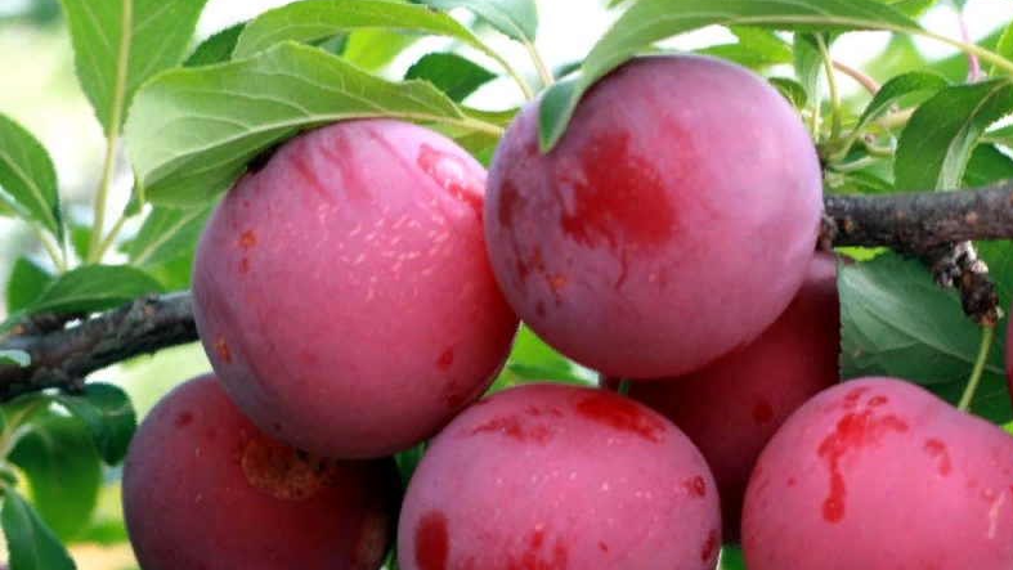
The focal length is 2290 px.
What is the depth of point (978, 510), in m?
0.297
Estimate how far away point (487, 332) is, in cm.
31.5
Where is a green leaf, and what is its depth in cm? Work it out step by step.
Location: (715, 12)
Edge pixels: (542, 97), (905, 14)
Span in the image = sqrt((905 - 542)**2 + (97 - 14)**2) = 372 px
Physical span ~ 4.7 cm
Distance from the camera = focal length * physical span / span in the image = 2290 * 4.7 / 372 = 28.9 cm
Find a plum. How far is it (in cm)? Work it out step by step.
Location: (354, 290)
Edge pixels: (331, 457), (376, 119)
Span in the image = sqrt((376 - 331)**2 + (457 - 119)**2) = 341 px
Physical span ~ 4.6 cm
Distance from the camera = focal length * physical span / span in the image = 2290 * 4.6 / 341 = 30.9 cm
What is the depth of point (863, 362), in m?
0.320
